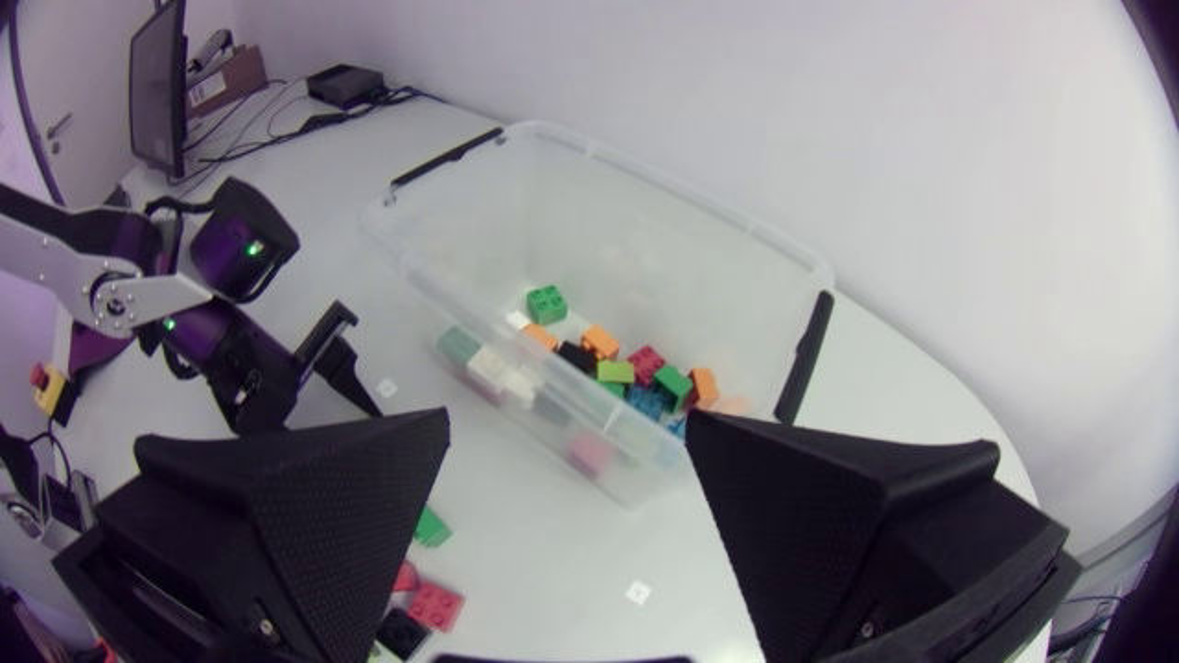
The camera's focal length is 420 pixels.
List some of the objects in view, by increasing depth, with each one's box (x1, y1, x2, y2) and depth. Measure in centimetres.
1. red toy brick: [409, 580, 464, 632], 23.0 cm
2. red toy brick: [392, 562, 418, 593], 23.4 cm
3. green toy brick: [414, 506, 451, 547], 25.6 cm
4. red toy brick: [569, 431, 613, 479], 26.8 cm
5. green toy brick: [437, 326, 481, 366], 30.4 cm
6. blue toy brick: [626, 385, 665, 422], 34.2 cm
7. orange toy brick: [689, 368, 718, 409], 34.3 cm
8. clear plastic storage bin: [363, 122, 833, 505], 34.5 cm
9. green toy brick: [654, 365, 695, 413], 34.9 cm
10. green toy brick: [597, 361, 636, 385], 35.3 cm
11. red toy brick: [628, 344, 665, 387], 37.2 cm
12. orange toy brick: [580, 324, 621, 361], 37.2 cm
13. green toy brick: [525, 285, 567, 326], 40.7 cm

